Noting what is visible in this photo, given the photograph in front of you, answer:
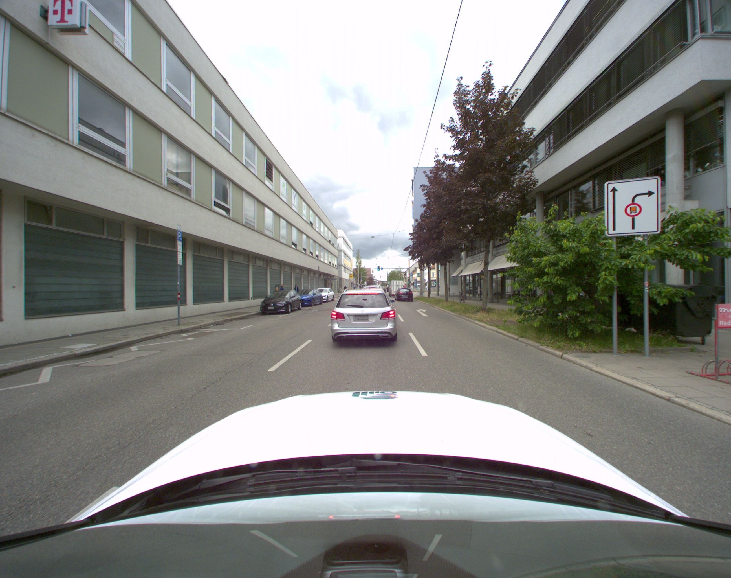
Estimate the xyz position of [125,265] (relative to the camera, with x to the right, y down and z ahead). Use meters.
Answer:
(-9.57, -0.85, 10.67)

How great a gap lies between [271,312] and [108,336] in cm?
787

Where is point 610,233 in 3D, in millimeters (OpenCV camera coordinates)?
(5146, -1137, 5863)

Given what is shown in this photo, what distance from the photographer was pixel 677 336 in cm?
660

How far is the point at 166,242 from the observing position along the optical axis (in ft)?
41.8

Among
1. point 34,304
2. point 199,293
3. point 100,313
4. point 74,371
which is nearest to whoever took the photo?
point 74,371

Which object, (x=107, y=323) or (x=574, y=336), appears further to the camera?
(x=107, y=323)

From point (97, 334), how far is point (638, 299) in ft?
53.4

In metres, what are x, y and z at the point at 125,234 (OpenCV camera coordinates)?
(-9.55, -2.02, 10.67)

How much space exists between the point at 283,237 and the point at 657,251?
25013 mm

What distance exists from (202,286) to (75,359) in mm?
9250

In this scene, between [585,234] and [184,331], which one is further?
[184,331]

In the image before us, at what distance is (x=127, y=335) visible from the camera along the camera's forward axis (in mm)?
8907

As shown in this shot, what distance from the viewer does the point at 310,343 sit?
25.2 feet

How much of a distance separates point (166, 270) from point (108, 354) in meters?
6.88

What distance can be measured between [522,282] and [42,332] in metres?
14.2

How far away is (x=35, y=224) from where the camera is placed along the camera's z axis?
7.92 meters

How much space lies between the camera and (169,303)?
1301 centimetres

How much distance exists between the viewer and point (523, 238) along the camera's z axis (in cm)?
748

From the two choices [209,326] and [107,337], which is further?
[209,326]

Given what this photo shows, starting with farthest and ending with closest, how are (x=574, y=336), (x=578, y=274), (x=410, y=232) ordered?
(x=410, y=232) > (x=574, y=336) > (x=578, y=274)

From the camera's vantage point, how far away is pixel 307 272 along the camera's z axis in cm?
3763

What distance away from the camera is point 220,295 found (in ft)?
56.5
